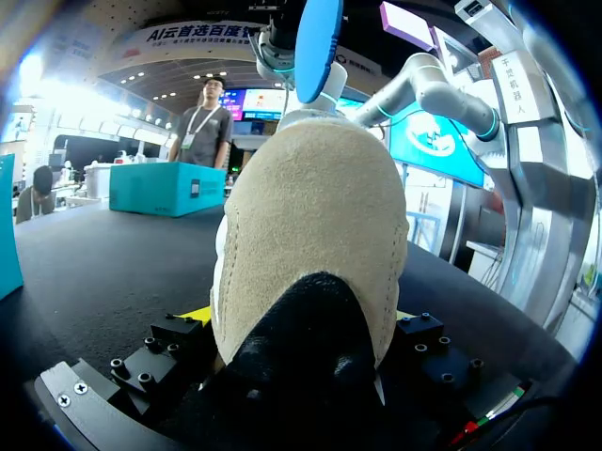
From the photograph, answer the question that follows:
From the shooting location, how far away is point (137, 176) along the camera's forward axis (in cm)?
39.6

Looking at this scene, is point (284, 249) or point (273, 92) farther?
point (273, 92)

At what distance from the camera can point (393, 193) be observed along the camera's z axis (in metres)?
0.075

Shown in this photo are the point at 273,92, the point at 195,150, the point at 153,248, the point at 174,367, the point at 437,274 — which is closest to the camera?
the point at 174,367

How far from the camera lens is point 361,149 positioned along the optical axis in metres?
0.073

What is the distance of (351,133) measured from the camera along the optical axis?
7.3 cm

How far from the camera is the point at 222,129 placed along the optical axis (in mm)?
1296

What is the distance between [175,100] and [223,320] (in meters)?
8.117

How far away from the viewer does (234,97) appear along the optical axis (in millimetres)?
6524

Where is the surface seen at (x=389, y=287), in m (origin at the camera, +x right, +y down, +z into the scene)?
(0.036, 0.023, 0.071)

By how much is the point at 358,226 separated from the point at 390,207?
0.69 inches

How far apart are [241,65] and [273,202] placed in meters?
7.449

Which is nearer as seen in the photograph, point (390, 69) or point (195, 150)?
point (195, 150)

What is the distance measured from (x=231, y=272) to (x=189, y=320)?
0.129 feet

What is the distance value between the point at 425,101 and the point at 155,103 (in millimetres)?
8003

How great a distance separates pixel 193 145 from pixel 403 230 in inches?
60.25

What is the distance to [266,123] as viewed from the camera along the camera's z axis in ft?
22.577

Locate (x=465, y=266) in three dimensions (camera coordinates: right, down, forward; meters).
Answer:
(1.694, 0.372, 1.486)

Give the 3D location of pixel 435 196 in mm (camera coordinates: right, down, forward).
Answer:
(2403, -587, 2900)

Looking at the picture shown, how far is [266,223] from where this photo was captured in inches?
2.75

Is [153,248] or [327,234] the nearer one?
[327,234]

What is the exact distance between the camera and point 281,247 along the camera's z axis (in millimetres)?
68

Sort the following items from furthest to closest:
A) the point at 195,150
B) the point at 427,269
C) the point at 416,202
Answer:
the point at 416,202
the point at 195,150
the point at 427,269
